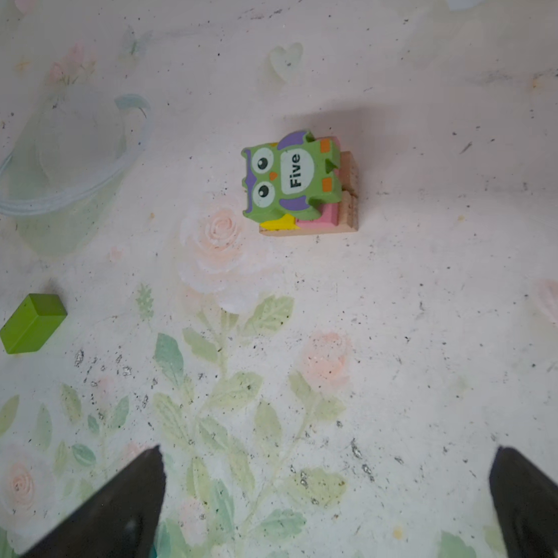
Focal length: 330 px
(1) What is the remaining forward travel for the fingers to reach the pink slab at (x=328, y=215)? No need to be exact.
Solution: 17 cm
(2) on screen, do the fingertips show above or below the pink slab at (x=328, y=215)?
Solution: below
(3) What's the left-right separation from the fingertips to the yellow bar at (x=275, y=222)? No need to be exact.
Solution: left 4 cm
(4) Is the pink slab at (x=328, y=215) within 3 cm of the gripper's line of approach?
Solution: yes
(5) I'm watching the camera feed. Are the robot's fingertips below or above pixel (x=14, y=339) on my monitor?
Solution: below
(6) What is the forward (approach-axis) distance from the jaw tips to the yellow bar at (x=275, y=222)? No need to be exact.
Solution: 18 cm
